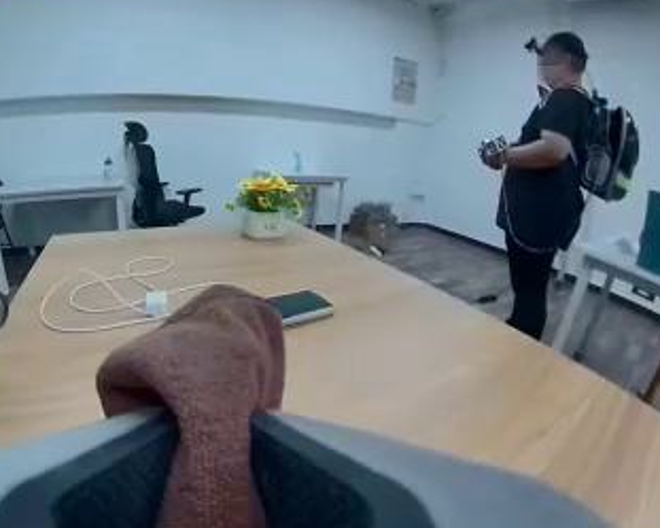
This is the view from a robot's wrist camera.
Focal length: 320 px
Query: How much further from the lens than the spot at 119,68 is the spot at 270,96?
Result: ~0.91 m
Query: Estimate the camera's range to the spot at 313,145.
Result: ~3.41 m
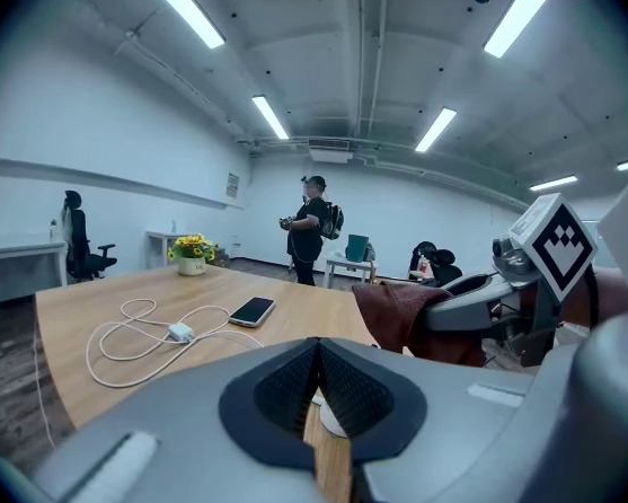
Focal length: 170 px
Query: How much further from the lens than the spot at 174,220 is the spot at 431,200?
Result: ~1.24 m
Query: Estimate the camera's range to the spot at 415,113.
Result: ~2.42 m
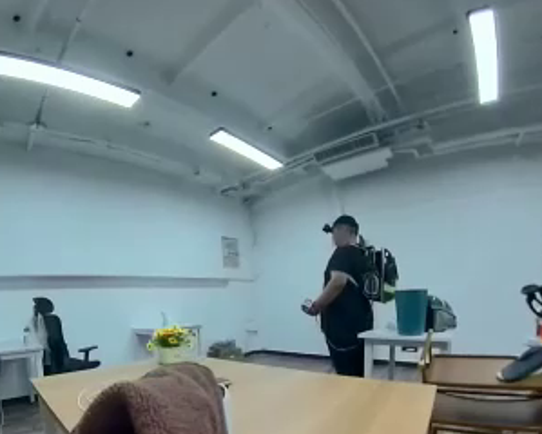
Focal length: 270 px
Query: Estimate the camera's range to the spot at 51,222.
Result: ~2.52 m
